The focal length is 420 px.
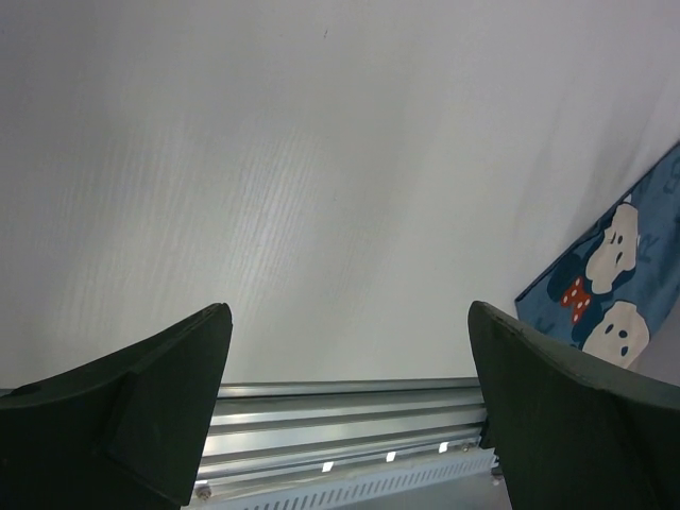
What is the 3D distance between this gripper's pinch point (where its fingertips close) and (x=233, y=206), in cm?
16.8

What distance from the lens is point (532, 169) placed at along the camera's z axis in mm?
444

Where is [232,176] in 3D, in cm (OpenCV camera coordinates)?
(-7.7, -5.3, 28.0)

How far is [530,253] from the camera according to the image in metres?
0.492

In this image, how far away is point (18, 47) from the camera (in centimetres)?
20.6

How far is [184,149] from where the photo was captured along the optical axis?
0.260 m

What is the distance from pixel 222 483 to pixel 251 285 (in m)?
0.190

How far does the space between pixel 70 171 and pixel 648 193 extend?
2.314ft

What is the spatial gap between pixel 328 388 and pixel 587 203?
0.397 meters

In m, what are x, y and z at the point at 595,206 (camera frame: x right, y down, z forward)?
(0.326, -0.064, 0.537)

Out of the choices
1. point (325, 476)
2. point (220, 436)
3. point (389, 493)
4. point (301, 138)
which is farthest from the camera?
point (389, 493)

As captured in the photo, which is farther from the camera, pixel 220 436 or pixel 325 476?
pixel 325 476

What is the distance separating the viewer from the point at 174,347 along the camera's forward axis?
10.2 centimetres

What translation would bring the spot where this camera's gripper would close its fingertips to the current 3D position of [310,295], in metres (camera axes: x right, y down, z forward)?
(-0.030, 0.014, 0.198)

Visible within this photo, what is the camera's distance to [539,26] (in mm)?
383

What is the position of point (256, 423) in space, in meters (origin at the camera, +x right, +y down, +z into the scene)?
(-0.078, 0.148, 0.364)

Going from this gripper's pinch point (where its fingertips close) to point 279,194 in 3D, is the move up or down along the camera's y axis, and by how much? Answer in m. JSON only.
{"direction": "up", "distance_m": 0.063}

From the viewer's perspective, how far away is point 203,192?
0.899 feet

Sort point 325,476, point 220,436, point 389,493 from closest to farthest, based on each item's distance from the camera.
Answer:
point 220,436
point 325,476
point 389,493

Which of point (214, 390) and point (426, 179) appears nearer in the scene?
point (214, 390)

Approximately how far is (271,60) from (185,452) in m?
0.242

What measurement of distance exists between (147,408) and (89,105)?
20.7cm

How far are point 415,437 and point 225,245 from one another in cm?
34.6

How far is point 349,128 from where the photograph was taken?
0.314 metres

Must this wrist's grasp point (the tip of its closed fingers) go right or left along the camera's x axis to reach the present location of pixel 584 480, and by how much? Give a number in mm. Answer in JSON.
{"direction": "right", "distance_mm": 43}

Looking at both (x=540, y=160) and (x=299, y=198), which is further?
(x=540, y=160)

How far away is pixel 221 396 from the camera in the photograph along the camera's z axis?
33.5 cm
